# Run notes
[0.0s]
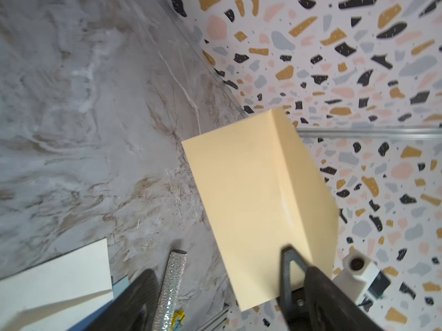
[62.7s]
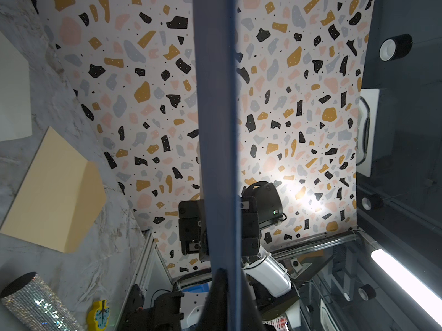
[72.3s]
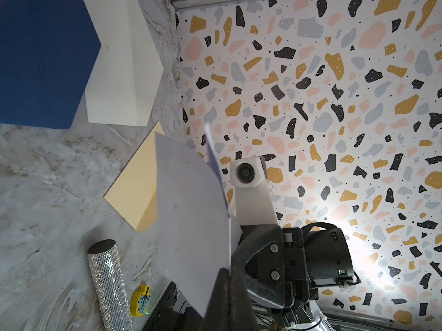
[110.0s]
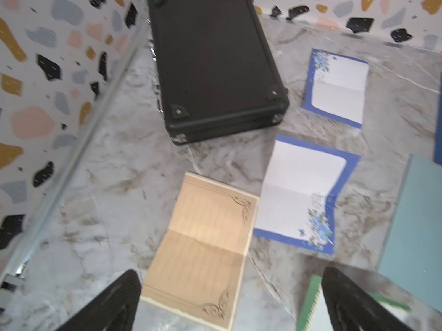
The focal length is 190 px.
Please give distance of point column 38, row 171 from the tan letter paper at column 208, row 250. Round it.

approx. 34 cm

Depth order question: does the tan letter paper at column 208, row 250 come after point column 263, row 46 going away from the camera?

no

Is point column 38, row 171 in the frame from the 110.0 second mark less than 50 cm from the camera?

yes

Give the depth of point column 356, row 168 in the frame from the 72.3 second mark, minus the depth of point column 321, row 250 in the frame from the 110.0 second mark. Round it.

30 cm

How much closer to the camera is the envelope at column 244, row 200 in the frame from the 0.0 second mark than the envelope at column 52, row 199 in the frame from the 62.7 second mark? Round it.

15 cm

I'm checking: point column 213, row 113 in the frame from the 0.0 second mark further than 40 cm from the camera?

yes

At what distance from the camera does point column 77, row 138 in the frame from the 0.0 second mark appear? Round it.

approx. 28 cm

